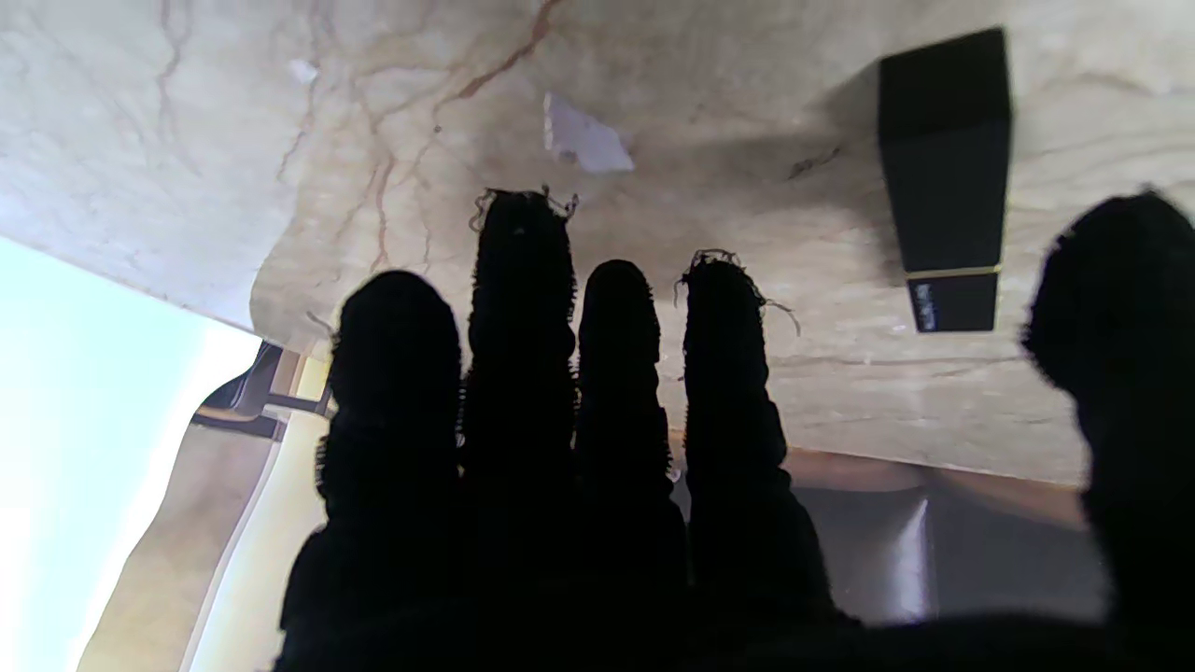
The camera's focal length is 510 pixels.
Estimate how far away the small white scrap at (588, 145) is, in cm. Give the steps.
Real size: about 2.6 cm
Edge pixels: (543, 117), (630, 171)
Size in pixels = sqrt((630 - 543)^2 + (171 - 117)^2) = 102 px
Depth = focal length * real size / size in pixels = 510 * 2.6 / 102 = 13.0 cm
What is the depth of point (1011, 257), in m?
0.134
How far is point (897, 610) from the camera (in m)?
0.389
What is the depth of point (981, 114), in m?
0.084
